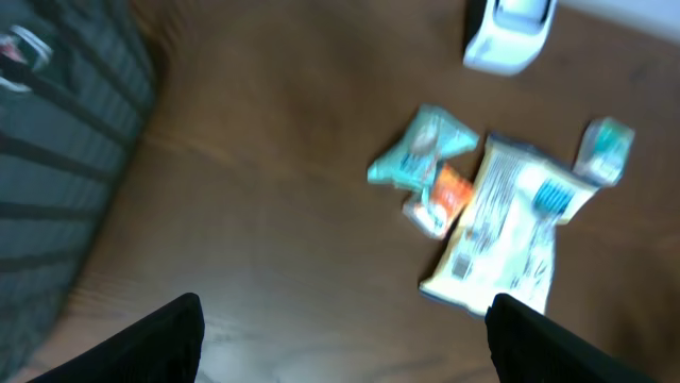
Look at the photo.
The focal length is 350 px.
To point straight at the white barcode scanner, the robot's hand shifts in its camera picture up.
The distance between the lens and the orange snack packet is 40cm.
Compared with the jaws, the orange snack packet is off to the right.
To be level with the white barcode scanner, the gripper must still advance 38cm.
